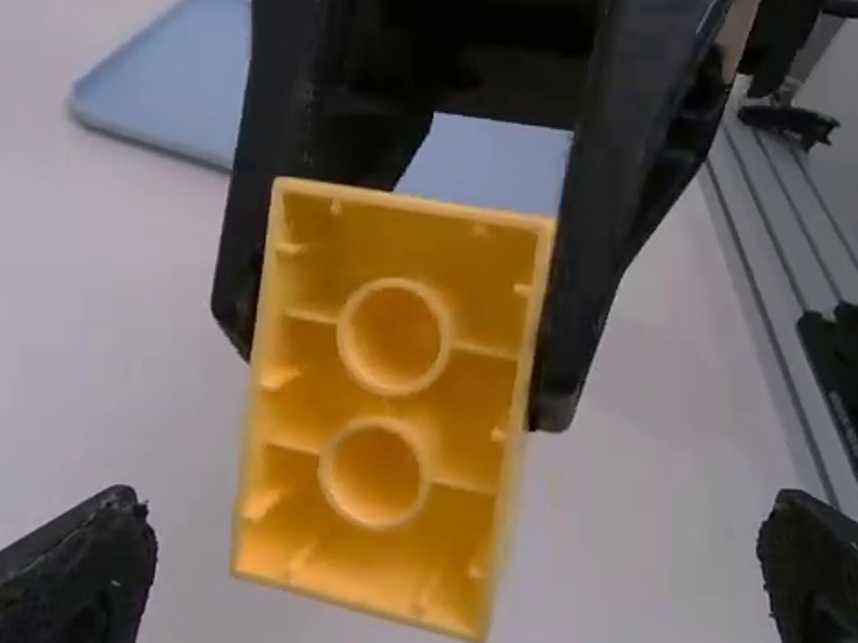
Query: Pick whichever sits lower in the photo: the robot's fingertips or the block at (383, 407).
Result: the robot's fingertips
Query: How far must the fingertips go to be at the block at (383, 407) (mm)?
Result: 24 millimeters
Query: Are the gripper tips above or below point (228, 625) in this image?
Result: above
